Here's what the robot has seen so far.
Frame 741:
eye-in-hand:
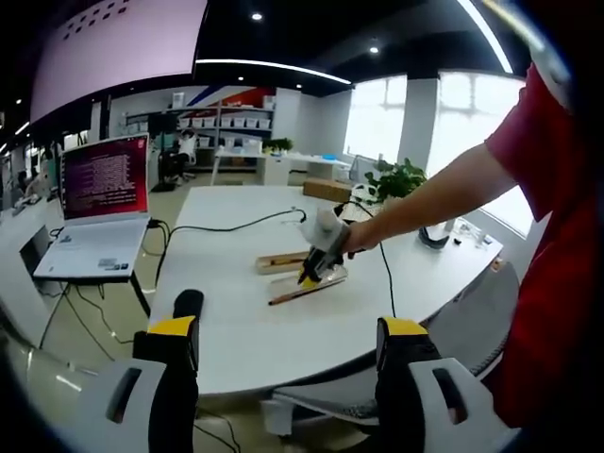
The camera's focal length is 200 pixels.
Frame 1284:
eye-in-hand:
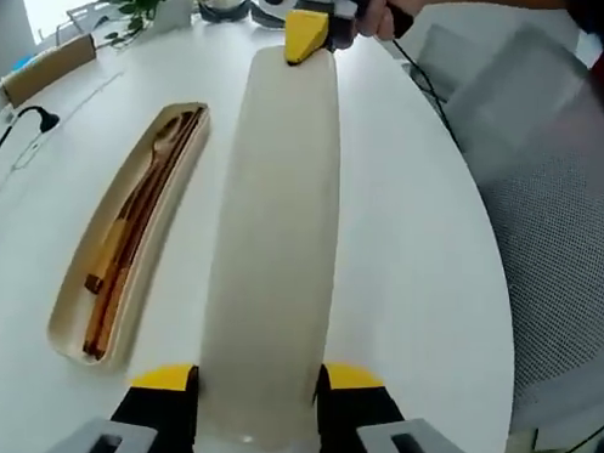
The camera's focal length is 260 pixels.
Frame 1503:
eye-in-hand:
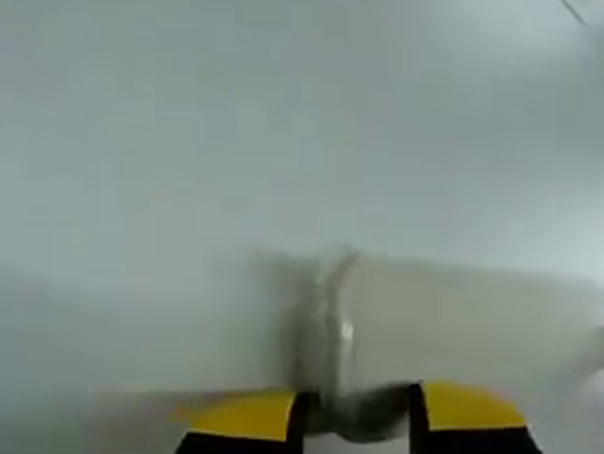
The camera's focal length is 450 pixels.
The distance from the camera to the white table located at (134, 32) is 5.2 inches.
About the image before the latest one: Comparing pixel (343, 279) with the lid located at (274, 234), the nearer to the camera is the lid located at (274, 234).
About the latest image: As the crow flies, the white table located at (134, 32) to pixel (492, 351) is 6.5 inches.
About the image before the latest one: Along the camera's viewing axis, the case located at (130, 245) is 5.5 inches out.
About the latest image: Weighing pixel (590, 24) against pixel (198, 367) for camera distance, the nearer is pixel (198, 367).
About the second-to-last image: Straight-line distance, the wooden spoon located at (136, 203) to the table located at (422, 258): 8.6 inches.
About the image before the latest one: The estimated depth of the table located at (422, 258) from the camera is 7.2 inches.
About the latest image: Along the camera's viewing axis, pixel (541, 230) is 9.9 inches out.
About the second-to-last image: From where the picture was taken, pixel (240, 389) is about 3.5 inches away.
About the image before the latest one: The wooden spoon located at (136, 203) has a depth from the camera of 6.2 inches.
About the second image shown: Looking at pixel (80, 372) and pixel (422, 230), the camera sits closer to pixel (80, 372).
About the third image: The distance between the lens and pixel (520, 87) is 11.0 inches.
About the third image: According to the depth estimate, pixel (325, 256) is 6.2 inches from the camera.
